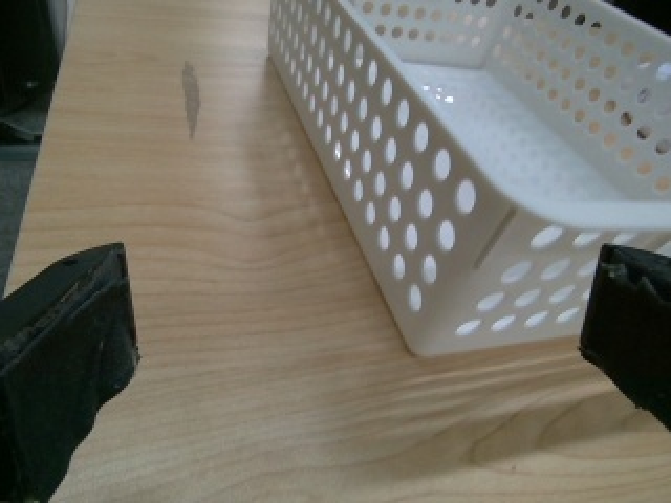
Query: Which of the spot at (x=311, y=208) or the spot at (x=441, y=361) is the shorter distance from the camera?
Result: The spot at (x=441, y=361)
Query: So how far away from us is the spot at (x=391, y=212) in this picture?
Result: Around 17.3 cm
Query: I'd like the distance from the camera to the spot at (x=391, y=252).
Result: Around 17.6 cm
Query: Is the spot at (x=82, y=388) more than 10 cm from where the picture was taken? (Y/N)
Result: N
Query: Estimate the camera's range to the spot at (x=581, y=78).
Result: Around 31.5 cm
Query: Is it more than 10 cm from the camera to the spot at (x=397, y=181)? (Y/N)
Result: Y
